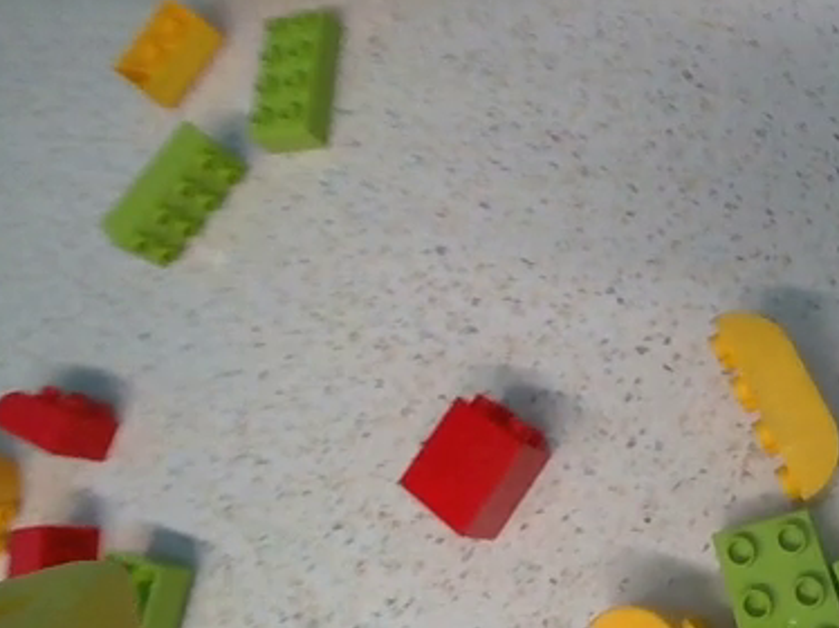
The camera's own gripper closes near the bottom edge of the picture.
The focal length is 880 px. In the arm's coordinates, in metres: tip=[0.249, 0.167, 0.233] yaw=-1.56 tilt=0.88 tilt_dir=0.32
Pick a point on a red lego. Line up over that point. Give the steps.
Red lego: at (481, 458)
Going straight down, the gripper lands at: (754, 608)
Offset right in the picture: about -0.085 m
Offset up in the picture: about 0.050 m
Picture right, in the arm's axes = (cos(yaw), sin(yaw)) = (cos(-1.56), sin(-1.56)) = (0.011, -1.000)
Picture up, in the arm's axes = (-sin(yaw), cos(yaw)) = (1.000, 0.011)
Move = offset right * picture right + offset up * picture up = -0.085 * (0.011, -1.000) + 0.050 * (1.000, 0.011) = (0.049, 0.086) m
New position = tip + move = (0.249, 0.167) + (0.049, 0.086) = (0.298, 0.253) m
Length of the move = sqrt(0.049^2 + 0.086^2) = 0.099 m
Lined up before moving (within 0.02 m)? 0.099 >= 0.02, so no
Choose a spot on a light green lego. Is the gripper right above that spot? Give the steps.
Light green lego: at (191, 173)
Going straight down, the gripper lands at: (754, 608)
Offset right in the picture: about -0.230 m
Offset up in the picture: about 0.188 m
Picture right, in the arm's axes = (cos(yaw), sin(yaw)) = (cos(-1.56), sin(-1.56)) = (0.011, -1.000)
Picture up, in the arm's axes = (-sin(yaw), cos(yaw)) = (1.000, 0.011)
Move = offset right * picture right + offset up * picture up = -0.230 * (0.011, -1.000) + 0.188 * (1.000, 0.011) = (0.185, 0.232) m
New position = tip + move = (0.249, 0.167) + (0.185, 0.232) = (0.434, 0.399) m
Length of the move = sqrt(0.185^2 + 0.232^2) = 0.297 m
Lined up (within 0.02 m)? 0.297 >= 0.02, so no
